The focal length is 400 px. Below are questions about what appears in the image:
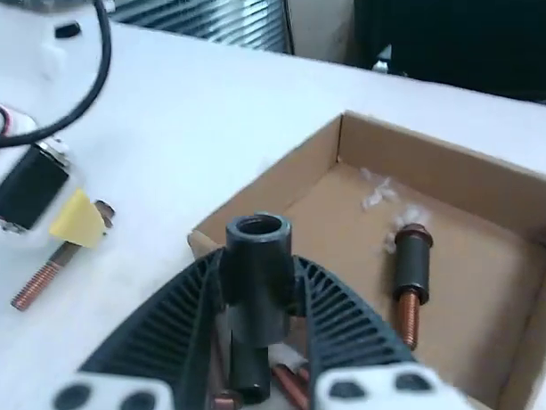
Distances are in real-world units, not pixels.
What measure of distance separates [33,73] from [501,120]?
34.1 cm

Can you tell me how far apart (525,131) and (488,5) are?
0.254 meters

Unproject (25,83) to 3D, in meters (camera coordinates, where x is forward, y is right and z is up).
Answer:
(0.176, -0.108, 0.053)

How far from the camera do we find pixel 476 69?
0.551 m

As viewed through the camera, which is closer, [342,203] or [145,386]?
[145,386]

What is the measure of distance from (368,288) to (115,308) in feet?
0.450

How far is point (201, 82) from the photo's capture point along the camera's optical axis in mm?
436

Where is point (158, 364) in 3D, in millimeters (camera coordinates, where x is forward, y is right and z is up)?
(83, -23, -32)

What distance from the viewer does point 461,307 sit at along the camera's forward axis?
0.205m

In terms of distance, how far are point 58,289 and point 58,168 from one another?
0.280ft

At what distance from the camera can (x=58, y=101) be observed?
41.5cm

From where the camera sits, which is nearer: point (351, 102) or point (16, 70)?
point (16, 70)

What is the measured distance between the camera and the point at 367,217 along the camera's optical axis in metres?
0.254

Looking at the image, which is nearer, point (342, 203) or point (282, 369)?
point (282, 369)

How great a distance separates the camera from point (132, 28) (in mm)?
598

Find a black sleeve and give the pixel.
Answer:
(260,241)

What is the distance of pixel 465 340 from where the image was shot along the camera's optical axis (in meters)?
0.192

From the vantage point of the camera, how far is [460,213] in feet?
0.829
